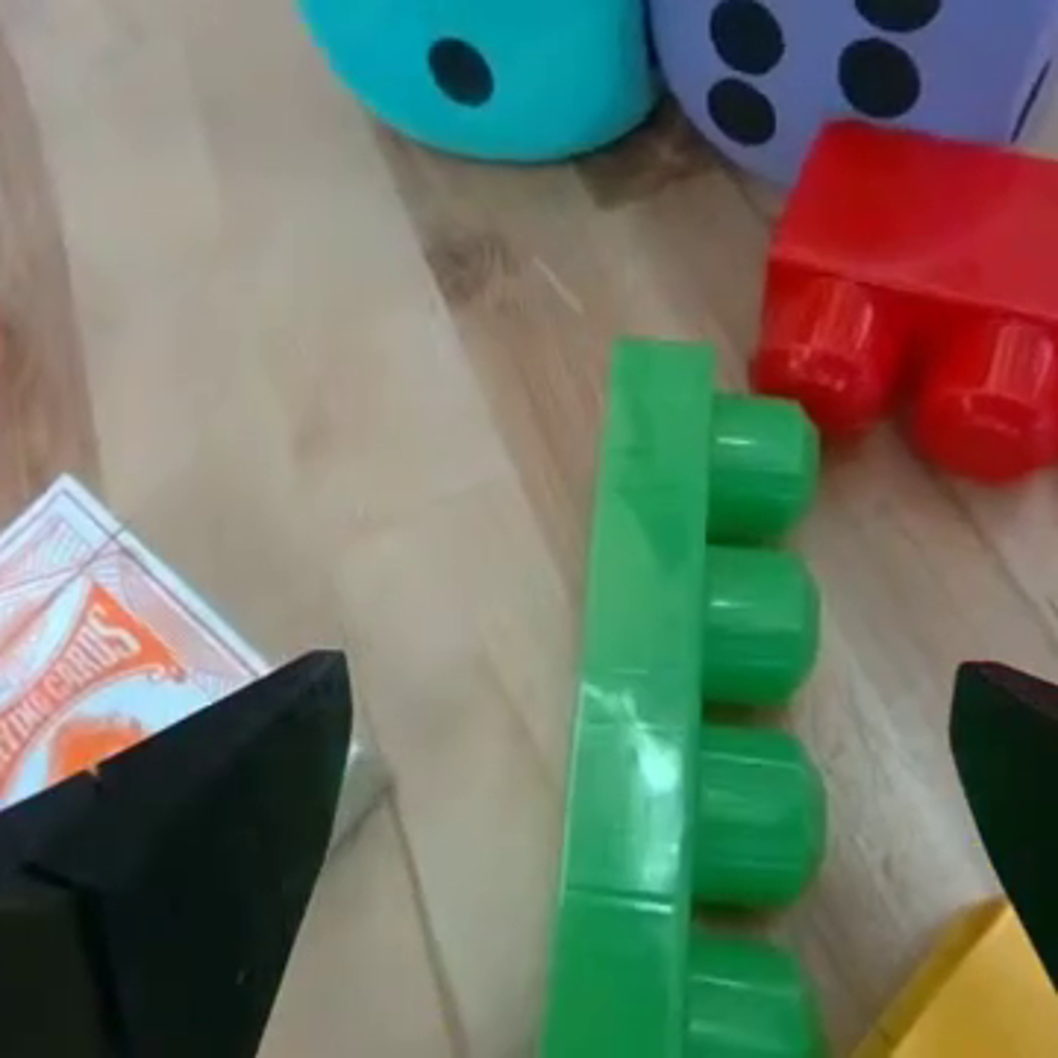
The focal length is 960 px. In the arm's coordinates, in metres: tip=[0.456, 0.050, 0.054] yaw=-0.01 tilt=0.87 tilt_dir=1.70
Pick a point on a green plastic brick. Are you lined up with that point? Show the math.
Green plastic brick: pixel (697, 792)
Going straight down, the gripper lands at: (676, 774)
Error right in the image: about 0.002 m
Error up in the image: about -0.002 m
Image right, in the arm's axes = (cos(yaw), sin(yaw)) = (cos(-0.01), sin(-0.01)) = (1.000, -0.010)
Image up, in the arm's axes = (-sin(yaw), cos(yaw)) = (0.010, 1.000)
Move = error right * image right + error up * image up = 0.002 * (1.000, -0.010) + (-0.002) * (0.010, 1.000) = (0.002, -0.002) m
Target = tip + move = (0.456, 0.050) + (0.002, -0.002) = (0.458, 0.048) m
Distance to move = sqrt(0.002^2 + (-0.002)^2) = 0.003 m
Lined up (within 0.02 m)? 0.003 < 0.02, so yes
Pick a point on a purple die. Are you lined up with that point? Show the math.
Purple die: pixel (777, 63)
Going straight down, the gripper lands at: (676, 774)
Error right in the image: about 0.029 m
Error up in the image: about 0.141 m
Image right, in the arm's axes = (cos(yaw), sin(yaw)) = (cos(-0.01), sin(-0.01)) = (1.000, -0.010)
Image up, in the arm's axes = (-sin(yaw), cos(yaw)) = (0.010, 1.000)
Move = error right * image right + error up * image up = 0.029 * (1.000, -0.010) + 0.141 * (0.010, 1.000) = (0.030, 0.141) m
Target = tip + move = (0.456, 0.050) + (0.030, 0.141) = (0.486, 0.191) m
Distance to move = sqrt(0.030^2 + 0.141^2) = 0.144 m
Lined up (within 0.02 m)? 0.144 >= 0.02, so no
